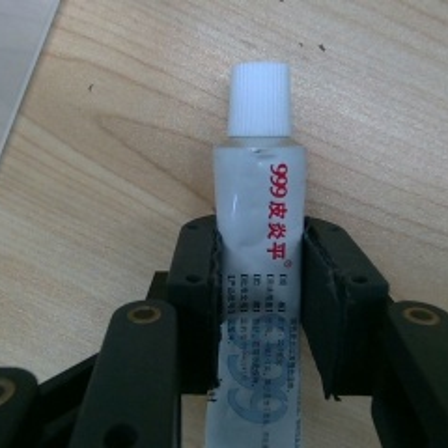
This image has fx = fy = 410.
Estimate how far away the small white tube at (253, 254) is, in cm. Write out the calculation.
Actual size ≈ 1.7 cm
Opposite edges: (222, 254), (301, 256)
Size in the image = √((301 − 222)² + (256 − 254)²) = 79 px
Distance = focal length × actual size / size in the image = 410 × 1.7 / 79 = 8.8 cm
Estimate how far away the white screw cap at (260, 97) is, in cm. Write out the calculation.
Actual size ≈ 1.5 cm
Opposite edges: (260, 62), (260, 137)
Size in the image = 137 − 62 = 75 px
Distance = focal length × actual size / size in the image = 410 × 1.5 / 75 = 8.2 cm
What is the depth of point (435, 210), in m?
0.11
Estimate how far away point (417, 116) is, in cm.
10.6
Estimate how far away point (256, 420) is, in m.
0.09
